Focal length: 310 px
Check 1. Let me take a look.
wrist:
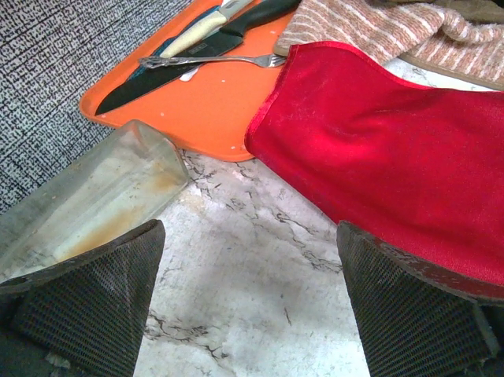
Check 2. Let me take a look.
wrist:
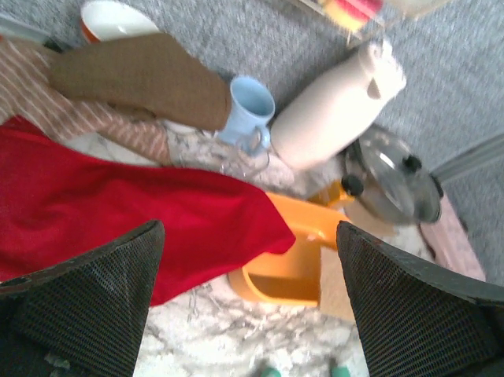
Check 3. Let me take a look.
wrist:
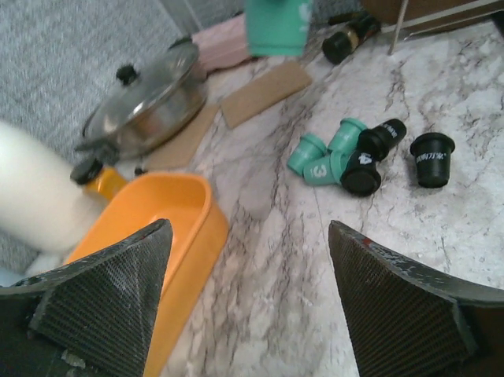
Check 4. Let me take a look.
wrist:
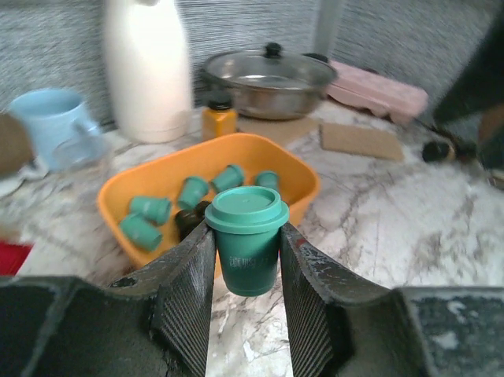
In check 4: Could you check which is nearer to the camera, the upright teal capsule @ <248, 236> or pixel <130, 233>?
The upright teal capsule @ <248, 236>.
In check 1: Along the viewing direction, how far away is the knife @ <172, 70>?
35.4 cm.
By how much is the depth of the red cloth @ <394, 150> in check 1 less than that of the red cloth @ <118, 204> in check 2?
14.9 cm.
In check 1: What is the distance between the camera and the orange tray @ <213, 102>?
31.7 cm.
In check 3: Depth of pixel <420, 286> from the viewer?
7.1 cm.
